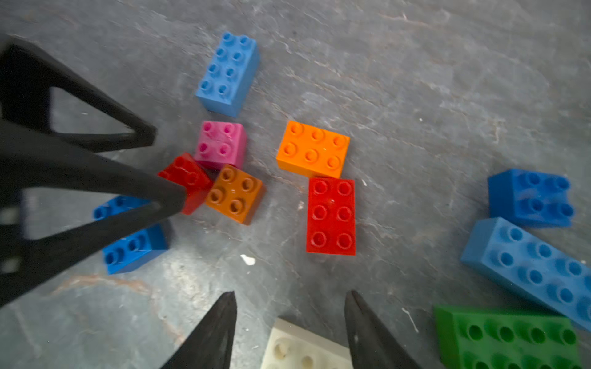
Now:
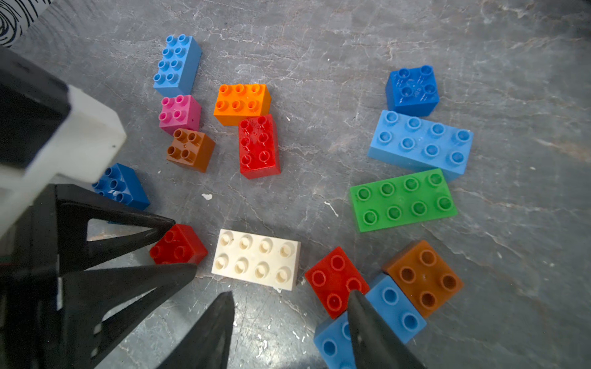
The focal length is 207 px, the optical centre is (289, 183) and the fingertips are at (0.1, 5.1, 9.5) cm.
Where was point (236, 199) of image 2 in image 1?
[286, 275]
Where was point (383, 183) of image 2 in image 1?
[502, 325]
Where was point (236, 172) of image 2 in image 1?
[291, 237]
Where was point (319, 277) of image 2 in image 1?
out of view
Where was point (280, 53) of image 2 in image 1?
[361, 93]
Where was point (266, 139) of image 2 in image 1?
[348, 216]
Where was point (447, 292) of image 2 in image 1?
out of view
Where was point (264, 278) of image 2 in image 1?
out of view
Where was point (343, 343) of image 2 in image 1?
out of view
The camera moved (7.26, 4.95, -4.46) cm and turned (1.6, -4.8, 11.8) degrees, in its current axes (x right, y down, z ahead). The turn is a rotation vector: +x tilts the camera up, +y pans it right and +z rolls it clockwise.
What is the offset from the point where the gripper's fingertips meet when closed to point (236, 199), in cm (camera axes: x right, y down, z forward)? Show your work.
Match in image 1: (286, 275)
Lens distortion: small
With the camera's turn undone = (286, 275) rotated by (-1.6, 4.8, -11.8) degrees = (323, 279)
Shift in x = 323 − 236 = 87 px
Pixels from centre = 323 − 289 = 34 px
Depth = (focal length × move right − pixels from centre × move ahead) / shift = (207 × 7.26 − 34 × (-4.46)) / 87 = (1502.82 − (-151.64)) / 87 = 1654.46 / 87 = 19.0 cm
Right of the camera = (x − centre x) × depth / focal length = (236 − 289) × 19.0 / 207 = -4.9 cm
Down from the camera = (y − centre y) × depth / focal length = (199 − 183) × 19.0 / 207 = 1.5 cm
Offset = (right, down, depth) − fingertips = (-4.9, 1.5, 19.0) − (0.1, 5.1, 9.5) = (-5.0, -3.6, 9.5) cm
Between the fingers? no
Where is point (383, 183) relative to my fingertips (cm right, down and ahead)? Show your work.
Match in image 1: (502, 325)
Lens distortion: small
With the camera's turn undone = (502, 325) rotated by (-1.6, 4.8, -11.8) degrees = (575, 295)
Shift in x = 575 − 383 = 192 px
Pixels from centre = 575 − 289 = 286 px
Depth = (focal length × move right − pixels from centre × move ahead) / shift = (207 × 7.26 − 286 × (-4.46)) / 192 = (1502.82 − (-1275.56)) / 192 = 2778.38 / 192 = 14.5 cm
Right of the camera = (x − centre x) × depth / focal length = (383 − 289) × 14.5 / 207 = 6.6 cm
Down from the camera = (y − centre y) × depth / focal length = (183 − 183) × 14.5 / 207 = 0.0 cm
Offset = (right, down, depth) − fingertips = (6.6, 0.0, 14.5) − (0.1, 5.1, 9.5) = (6.5, -5.1, 5.0) cm
Between the fingers? no
